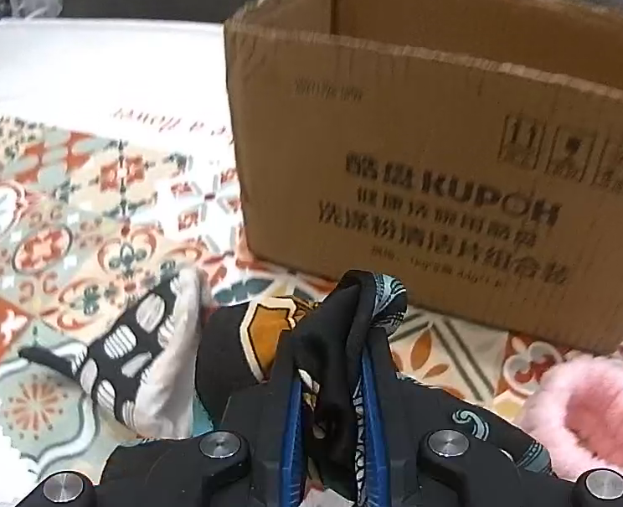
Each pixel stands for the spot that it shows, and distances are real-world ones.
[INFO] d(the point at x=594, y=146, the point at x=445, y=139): 6.4 cm.
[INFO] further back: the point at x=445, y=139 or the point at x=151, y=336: The point at x=151, y=336.
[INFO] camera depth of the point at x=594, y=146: 18.0 cm.
